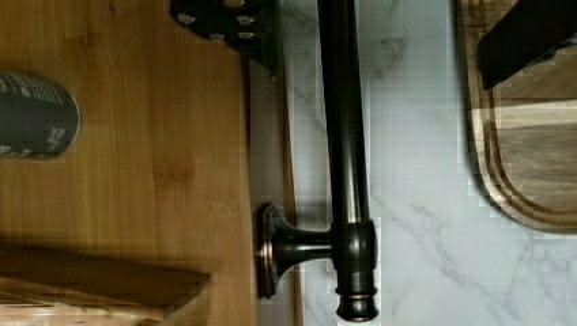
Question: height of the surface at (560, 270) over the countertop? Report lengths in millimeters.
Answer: Measured up from the countertop, the surface at (560, 270) is at 0 mm.

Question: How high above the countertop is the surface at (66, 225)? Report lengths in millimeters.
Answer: Measured up from the countertop, the surface at (66, 225) is at 128 mm.

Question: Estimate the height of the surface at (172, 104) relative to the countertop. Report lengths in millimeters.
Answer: The surface at (172, 104) is 128 mm above the countertop.

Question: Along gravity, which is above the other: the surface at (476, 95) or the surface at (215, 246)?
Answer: The one that's higher is the surface at (215, 246).

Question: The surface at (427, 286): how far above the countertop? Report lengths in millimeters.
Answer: Relative to the countertop, the height of the surface at (427, 286) is 0 mm.

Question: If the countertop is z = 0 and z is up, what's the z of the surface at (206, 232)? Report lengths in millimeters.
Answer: The surface at (206, 232) is 129 mm above the countertop.

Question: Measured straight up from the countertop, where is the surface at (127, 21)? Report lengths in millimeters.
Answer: Relative to the countertop, the height of the surface at (127, 21) is 128 mm.

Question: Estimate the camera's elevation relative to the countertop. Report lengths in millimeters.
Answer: The camera is 325 mm above the countertop.

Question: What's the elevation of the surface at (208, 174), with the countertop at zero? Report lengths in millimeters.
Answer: The surface at (208, 174) is 128 mm above the countertop.

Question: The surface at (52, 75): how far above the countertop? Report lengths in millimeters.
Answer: Relative to the countertop, the height of the surface at (52, 75) is 129 mm.

